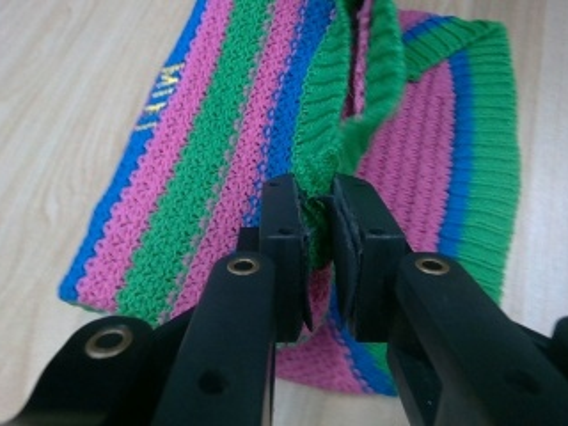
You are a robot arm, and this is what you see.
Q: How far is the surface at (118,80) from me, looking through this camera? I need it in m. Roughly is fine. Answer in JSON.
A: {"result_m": 0.21}
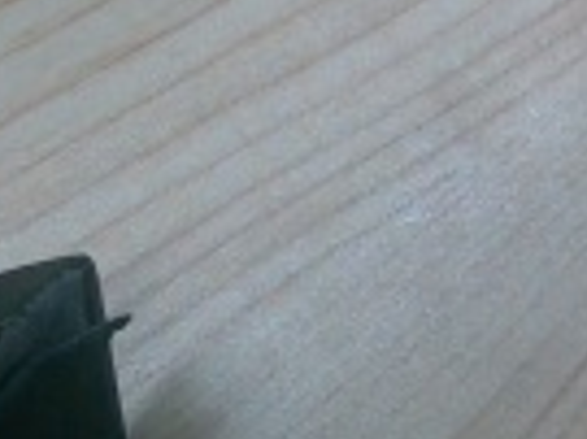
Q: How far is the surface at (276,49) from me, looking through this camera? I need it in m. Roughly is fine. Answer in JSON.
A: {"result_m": 0.12}
